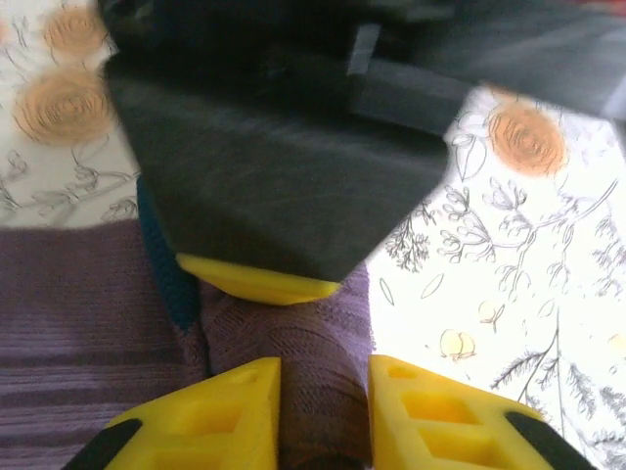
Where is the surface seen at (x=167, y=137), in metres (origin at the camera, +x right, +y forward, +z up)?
(-0.021, 0.055, 0.014)

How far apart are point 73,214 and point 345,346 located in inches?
4.27

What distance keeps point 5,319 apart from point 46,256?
22mm

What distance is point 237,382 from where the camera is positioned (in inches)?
3.08

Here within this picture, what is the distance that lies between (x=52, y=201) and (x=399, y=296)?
0.13m

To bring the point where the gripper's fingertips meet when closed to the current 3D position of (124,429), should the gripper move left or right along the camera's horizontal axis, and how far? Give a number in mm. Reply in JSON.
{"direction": "left", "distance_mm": 33}

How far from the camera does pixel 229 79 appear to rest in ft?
0.17

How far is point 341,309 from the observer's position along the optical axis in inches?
4.10

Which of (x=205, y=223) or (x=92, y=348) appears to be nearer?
(x=205, y=223)

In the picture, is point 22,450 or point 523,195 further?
point 523,195

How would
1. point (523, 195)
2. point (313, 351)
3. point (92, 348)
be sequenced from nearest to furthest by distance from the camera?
point (313, 351) → point (92, 348) → point (523, 195)

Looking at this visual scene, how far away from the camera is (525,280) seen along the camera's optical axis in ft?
0.50

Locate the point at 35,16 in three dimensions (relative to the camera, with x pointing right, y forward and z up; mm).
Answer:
(-123, 166, 96)

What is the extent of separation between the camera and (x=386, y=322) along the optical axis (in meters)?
0.14

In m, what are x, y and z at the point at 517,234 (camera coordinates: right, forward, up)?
(0.086, 0.161, 0.000)

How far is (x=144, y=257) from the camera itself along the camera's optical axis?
12.9 centimetres

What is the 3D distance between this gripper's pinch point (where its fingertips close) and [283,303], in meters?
0.02

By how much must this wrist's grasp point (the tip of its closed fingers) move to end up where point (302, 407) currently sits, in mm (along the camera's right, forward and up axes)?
(-5, -10, -4)

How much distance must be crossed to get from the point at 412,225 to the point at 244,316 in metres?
0.08

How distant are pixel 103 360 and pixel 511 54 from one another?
128mm

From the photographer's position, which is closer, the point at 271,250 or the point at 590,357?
the point at 271,250

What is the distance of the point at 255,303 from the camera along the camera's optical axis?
10.2 centimetres

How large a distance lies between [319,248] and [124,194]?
0.337 ft

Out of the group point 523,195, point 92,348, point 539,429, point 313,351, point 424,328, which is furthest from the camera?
point 523,195

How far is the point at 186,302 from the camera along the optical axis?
116 millimetres

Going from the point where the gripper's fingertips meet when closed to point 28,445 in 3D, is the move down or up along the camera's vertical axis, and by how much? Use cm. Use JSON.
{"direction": "down", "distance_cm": 2.5}

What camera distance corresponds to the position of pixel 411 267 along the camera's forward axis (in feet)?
0.49
